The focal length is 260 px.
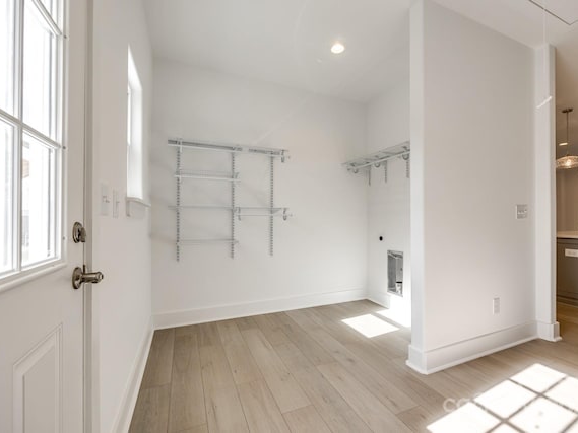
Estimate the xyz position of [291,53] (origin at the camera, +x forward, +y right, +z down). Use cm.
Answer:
(249, 3, -158)

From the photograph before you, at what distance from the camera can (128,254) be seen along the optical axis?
1518 mm

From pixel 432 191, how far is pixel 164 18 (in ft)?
8.18

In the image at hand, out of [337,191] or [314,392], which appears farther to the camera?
[337,191]

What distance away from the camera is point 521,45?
228cm

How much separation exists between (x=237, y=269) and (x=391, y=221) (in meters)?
1.88

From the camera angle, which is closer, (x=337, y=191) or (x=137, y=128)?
(x=137, y=128)

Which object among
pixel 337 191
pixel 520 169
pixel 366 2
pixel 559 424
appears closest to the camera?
pixel 559 424

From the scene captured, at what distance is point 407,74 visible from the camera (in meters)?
2.83

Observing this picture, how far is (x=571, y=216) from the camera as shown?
20.5 feet

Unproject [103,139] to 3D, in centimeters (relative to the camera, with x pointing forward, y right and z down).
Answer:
(106, -74, -31)

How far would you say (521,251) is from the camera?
2.25m

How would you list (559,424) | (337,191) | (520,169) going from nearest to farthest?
(559,424) → (520,169) → (337,191)

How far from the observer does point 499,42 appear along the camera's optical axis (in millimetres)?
2159

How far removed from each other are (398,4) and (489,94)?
1.05 metres

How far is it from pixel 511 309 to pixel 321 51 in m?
2.90

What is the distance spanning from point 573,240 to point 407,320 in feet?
8.28

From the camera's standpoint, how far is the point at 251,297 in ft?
9.46

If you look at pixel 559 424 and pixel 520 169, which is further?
pixel 520 169

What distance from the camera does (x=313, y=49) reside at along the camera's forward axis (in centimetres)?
243

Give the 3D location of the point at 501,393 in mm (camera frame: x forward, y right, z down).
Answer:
(1530, 1296, 1083)

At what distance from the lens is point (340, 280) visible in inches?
131

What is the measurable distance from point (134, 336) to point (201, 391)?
0.55m
